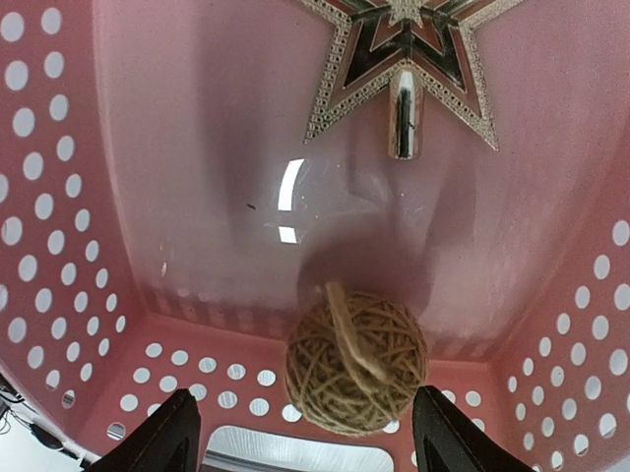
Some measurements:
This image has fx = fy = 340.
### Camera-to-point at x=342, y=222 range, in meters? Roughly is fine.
0.12 meters

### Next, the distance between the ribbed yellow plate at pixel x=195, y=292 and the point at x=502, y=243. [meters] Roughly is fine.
No ribbed yellow plate visible

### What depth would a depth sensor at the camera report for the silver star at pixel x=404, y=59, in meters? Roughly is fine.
0.08 meters

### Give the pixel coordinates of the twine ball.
x=356, y=364

